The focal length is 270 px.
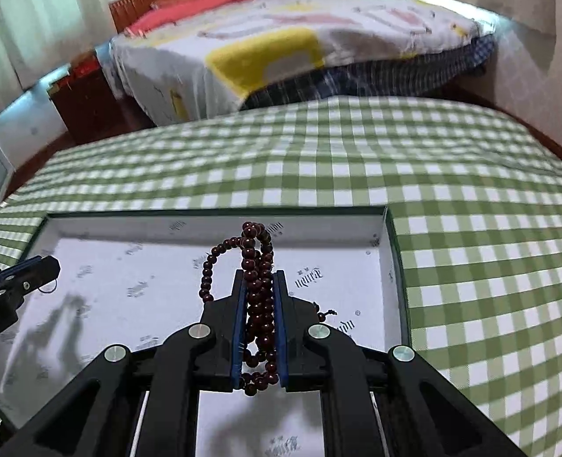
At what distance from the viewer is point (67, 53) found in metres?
1.295

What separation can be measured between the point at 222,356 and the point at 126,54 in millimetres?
1487

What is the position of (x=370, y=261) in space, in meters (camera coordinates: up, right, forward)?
(-0.023, 0.060, 0.177)

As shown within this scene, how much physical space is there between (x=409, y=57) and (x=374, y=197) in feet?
2.062

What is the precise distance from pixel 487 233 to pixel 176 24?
1.697 m

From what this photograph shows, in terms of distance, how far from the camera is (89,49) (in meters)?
1.381

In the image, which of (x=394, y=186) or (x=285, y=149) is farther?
(x=285, y=149)

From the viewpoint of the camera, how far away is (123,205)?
0.850ft

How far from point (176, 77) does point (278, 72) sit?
22.9cm

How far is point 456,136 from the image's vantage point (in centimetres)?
28.4

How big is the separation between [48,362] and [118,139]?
409mm

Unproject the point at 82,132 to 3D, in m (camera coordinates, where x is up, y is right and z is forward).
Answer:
(0.714, -1.507, 1.577)

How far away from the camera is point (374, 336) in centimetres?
14.6

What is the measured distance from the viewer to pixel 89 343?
0.523 feet

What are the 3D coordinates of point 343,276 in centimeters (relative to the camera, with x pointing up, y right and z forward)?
(-3.2, 4.1, 17.4)

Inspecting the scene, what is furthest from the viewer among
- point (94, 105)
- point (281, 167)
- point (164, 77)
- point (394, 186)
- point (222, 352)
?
point (94, 105)

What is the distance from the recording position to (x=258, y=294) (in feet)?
0.344

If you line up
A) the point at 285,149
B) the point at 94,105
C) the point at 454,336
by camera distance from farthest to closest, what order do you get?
the point at 94,105 → the point at 285,149 → the point at 454,336

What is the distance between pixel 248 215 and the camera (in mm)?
181

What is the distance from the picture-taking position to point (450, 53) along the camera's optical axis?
0.676 metres

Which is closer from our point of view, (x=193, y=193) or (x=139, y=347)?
(x=139, y=347)

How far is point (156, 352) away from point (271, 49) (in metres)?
0.469
